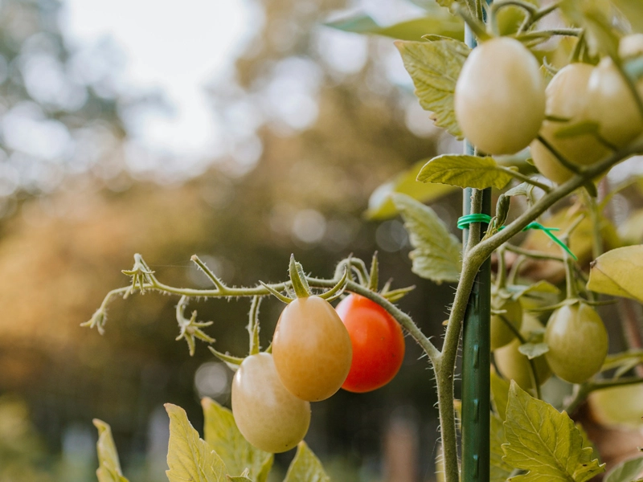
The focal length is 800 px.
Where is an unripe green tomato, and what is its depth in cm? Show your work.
Pixel: (573, 110)
Edge pixels: (560, 182), (575, 63)
Apparent size = sqrt((575 - 560)^2 + (182 - 63)^2) = 120 px
Physical size: about 3.8 cm
Depth = focal length * physical size / apparent size = 800 * 3.8 / 120 = 25.3 cm
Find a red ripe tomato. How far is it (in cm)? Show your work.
Pixel: (370, 344)
Edge pixels: (363, 296), (377, 387)
Apparent size = sqrt((377 - 363)^2 + (387 - 296)^2) = 92 px
Physical size: about 4.0 cm
Depth = focal length * physical size / apparent size = 800 * 4.0 / 92 = 34.8 cm
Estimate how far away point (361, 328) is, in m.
0.345
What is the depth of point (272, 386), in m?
0.325
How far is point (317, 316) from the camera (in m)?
0.301
